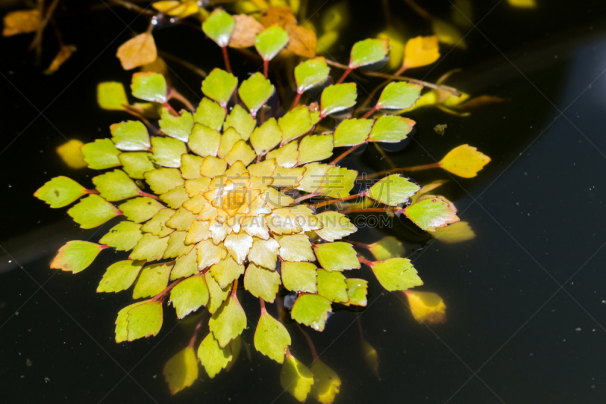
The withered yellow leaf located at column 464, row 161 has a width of 0.4 inches.
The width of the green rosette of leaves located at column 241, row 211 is 4.6 inches.
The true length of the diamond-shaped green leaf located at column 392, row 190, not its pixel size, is 0.6 inches.
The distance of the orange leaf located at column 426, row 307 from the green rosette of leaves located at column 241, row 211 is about 2.5 inches.
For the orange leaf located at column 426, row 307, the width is 0.4 inches.
